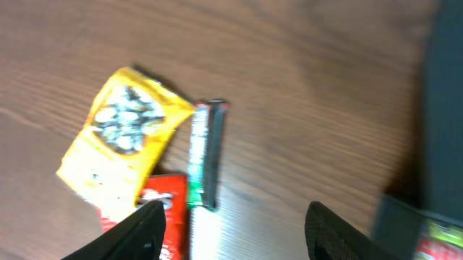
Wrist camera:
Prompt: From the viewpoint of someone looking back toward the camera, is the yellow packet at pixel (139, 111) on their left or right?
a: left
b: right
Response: b

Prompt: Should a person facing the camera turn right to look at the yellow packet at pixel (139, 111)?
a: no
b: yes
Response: b

